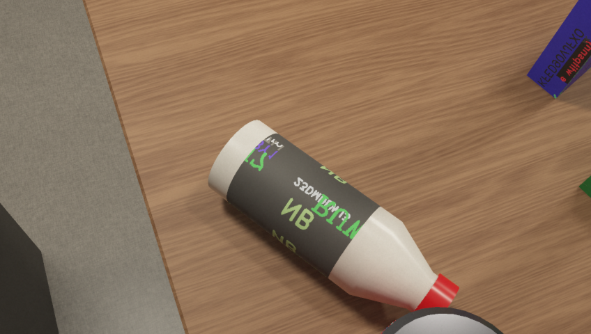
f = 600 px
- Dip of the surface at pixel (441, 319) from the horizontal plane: 0 deg
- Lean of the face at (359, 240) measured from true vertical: 73 deg
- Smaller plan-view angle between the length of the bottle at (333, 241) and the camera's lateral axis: 38 deg
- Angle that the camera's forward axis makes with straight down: 28 deg
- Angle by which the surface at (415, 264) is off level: 27 deg
